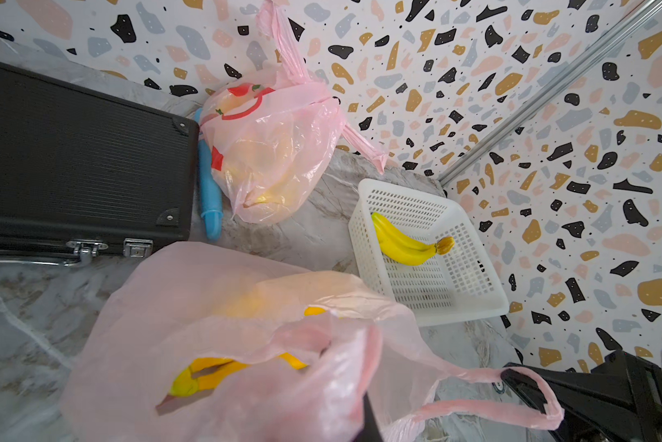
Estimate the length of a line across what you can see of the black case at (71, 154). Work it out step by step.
True span ≈ 21.7 cm
Opposite edges: (67, 265), (75, 86)
Apparent span = sqrt((75 - 67)^2 + (265 - 86)^2) = 179 px
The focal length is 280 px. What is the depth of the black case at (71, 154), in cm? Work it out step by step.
Depth = focal length * true span / apparent span = 280 * 21.7 / 179 = 33.9 cm
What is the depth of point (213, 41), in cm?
47.5
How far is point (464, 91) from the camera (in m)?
0.694
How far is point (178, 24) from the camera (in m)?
0.442
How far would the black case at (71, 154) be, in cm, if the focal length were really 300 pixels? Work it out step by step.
Depth = focal length * true span / apparent span = 300 * 21.7 / 179 = 36.4 cm
